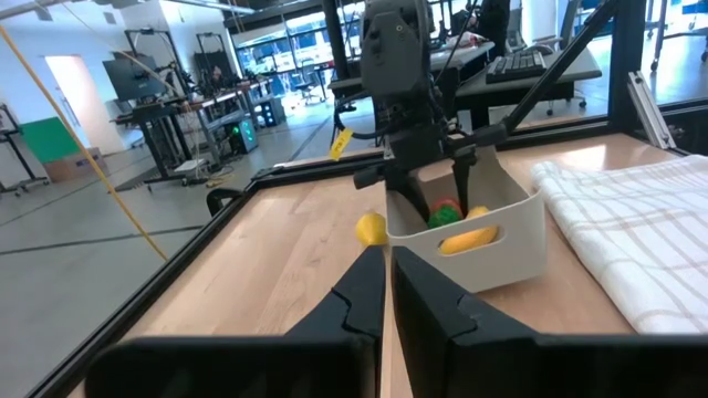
Prompt: Depth reading at the small yellow lemon at (371, 229)?
Response: approximately 0.44 metres

Prompt: What distance is point (170, 147) from the camera at?
Response: approximately 4.50 metres

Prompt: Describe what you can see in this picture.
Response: A dark robot arm reaches into a pale bin holding colourful produce-like items on a wooden table, with a folded cloth to the right and a lab or office with desks and computers behind.

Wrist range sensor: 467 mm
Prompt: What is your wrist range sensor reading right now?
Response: 467 mm

Prompt: Is point (28, 215) further away from the camera than point (122, 169)? Answer yes or no.
Response: no

Prompt: I want to know how far point (77, 40) is from the camera.
Response: approximately 4.84 metres

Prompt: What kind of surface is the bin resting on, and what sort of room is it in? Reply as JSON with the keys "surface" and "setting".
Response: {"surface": "light wooden tabletop", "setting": "indoor lab or office"}

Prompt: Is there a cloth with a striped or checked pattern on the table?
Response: Yes, there is.

